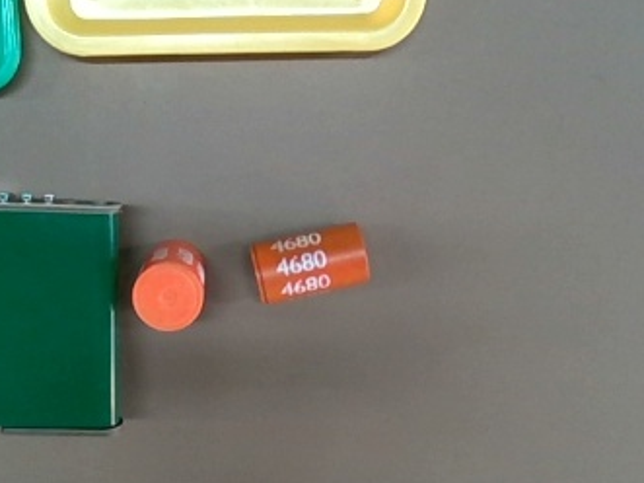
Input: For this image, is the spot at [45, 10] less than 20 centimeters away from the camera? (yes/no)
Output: no
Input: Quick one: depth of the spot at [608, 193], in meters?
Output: 0.592
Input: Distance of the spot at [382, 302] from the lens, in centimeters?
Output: 58.7
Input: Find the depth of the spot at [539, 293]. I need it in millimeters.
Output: 601
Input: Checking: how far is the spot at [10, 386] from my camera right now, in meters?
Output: 0.488
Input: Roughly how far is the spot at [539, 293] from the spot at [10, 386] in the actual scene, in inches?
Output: 15.7
